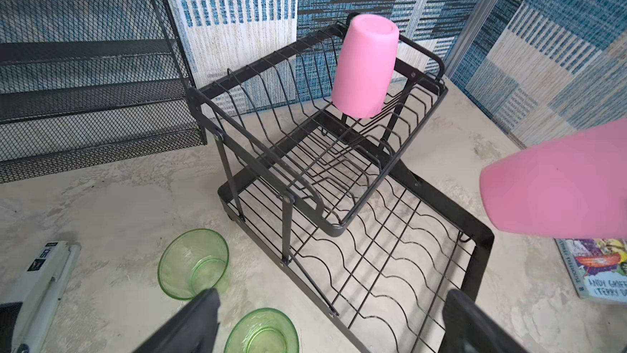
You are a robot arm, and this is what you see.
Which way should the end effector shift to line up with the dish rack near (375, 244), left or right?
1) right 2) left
1) right
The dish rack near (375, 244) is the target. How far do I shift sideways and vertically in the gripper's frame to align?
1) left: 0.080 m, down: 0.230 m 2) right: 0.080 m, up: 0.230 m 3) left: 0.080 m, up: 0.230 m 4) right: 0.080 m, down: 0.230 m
4) right: 0.080 m, down: 0.230 m
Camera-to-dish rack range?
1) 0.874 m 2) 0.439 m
2) 0.439 m
